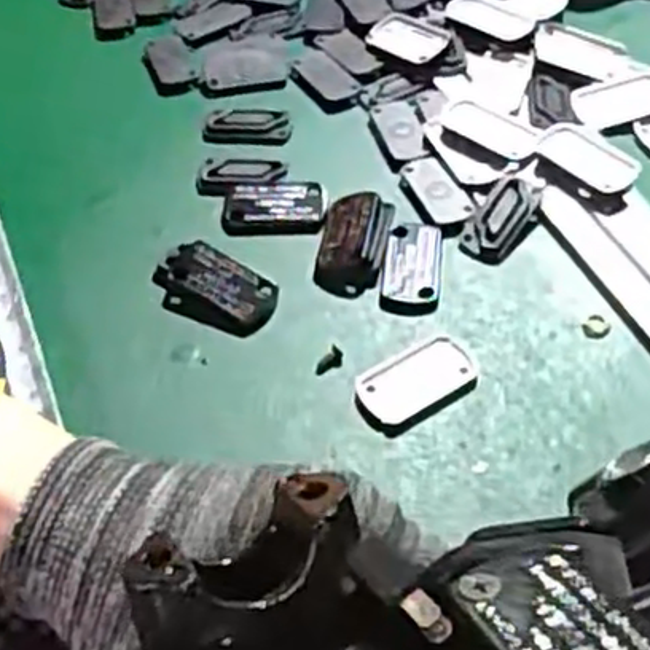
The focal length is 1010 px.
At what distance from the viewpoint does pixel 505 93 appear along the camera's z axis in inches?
21.56

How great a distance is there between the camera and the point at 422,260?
0.483 metres

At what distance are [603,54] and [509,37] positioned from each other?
55 millimetres

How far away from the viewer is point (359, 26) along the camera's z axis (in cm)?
59.6

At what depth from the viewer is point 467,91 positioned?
55.4cm

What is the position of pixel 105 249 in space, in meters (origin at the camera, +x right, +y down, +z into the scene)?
(-0.110, -0.038, 0.511)

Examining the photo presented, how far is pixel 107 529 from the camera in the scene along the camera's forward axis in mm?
258

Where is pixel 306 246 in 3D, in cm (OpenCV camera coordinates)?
(-0.9, -3.9, 49.4)

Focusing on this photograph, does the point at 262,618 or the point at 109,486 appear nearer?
the point at 262,618

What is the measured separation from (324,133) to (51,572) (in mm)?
344

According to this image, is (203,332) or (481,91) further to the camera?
(481,91)

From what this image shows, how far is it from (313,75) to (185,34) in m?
0.094

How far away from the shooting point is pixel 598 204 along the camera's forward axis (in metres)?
0.495

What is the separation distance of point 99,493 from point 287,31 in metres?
0.409

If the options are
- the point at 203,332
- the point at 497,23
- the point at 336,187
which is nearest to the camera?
the point at 203,332

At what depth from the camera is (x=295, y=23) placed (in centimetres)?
61.0

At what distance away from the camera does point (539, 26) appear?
0.568m

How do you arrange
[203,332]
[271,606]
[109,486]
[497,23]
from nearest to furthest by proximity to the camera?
1. [271,606]
2. [109,486]
3. [203,332]
4. [497,23]

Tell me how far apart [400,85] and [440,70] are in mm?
27

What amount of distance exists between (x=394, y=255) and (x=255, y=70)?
163mm

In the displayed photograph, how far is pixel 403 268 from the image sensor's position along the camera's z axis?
48.1 centimetres

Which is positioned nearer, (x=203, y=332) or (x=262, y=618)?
(x=262, y=618)

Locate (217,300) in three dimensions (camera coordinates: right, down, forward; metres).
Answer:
(-0.050, -0.012, 0.472)
